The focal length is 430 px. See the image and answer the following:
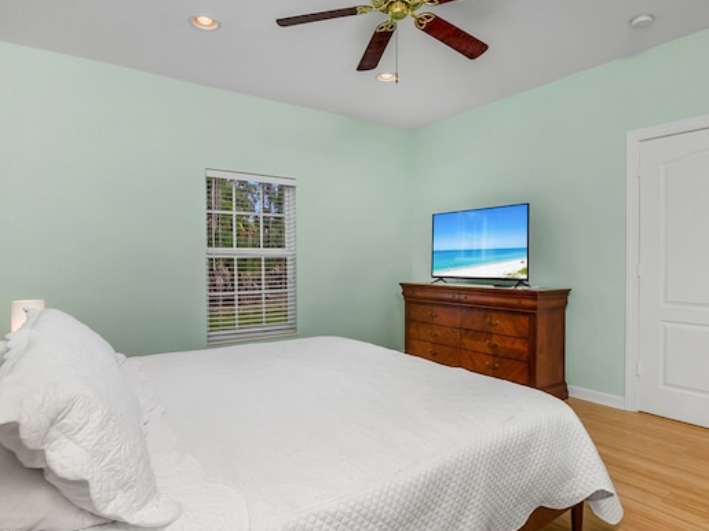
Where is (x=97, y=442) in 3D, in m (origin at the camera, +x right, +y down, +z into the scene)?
(-0.53, 0.37, 0.94)

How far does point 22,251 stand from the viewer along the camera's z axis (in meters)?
3.20

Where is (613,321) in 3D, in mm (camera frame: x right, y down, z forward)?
(2029, 435, 3294)

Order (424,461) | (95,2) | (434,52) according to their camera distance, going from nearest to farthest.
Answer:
(424,461), (95,2), (434,52)

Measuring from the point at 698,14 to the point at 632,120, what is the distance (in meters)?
0.75

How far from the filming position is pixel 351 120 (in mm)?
4653

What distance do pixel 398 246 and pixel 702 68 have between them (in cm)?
313

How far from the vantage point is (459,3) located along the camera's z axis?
2480 millimetres

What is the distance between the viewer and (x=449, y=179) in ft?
15.3

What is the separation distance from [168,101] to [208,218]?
1007 millimetres

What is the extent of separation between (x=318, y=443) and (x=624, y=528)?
1.46m

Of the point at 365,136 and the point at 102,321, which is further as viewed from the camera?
the point at 365,136

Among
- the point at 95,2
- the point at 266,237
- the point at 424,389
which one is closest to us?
the point at 424,389

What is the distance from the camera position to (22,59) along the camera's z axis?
3.18 metres

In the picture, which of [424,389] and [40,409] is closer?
[40,409]

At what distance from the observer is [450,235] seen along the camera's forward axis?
4253mm

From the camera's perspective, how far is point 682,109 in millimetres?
2880

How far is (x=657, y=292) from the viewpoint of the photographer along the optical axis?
10.0ft

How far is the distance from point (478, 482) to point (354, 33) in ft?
8.92

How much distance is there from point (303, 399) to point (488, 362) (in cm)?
234

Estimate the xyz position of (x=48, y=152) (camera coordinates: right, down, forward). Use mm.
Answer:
(-2204, -826, 3266)

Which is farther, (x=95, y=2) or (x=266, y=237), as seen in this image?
(x=266, y=237)

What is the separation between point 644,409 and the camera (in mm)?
3135
